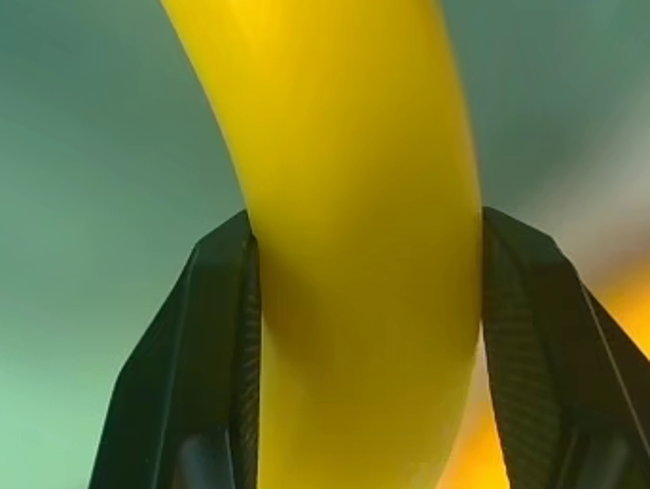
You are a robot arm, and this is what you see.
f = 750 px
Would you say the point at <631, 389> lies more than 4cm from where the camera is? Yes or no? Yes
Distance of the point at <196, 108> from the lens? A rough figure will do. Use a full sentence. The point at <196, 108> sits 13cm from the camera.
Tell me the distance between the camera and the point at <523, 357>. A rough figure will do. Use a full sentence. Seen from the camera, the point at <523, 357> lies at a depth of 10cm.
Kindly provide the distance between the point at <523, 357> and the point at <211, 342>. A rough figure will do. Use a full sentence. Taking depth into account, the point at <523, 357> and the point at <211, 342> are 4cm apart.
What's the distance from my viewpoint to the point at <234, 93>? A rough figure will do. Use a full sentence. The distance from the camera to the point at <234, 93> is 10cm.
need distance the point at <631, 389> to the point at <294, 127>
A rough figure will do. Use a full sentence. From the point at <631, 389> to the point at <294, 127> it is 5cm.
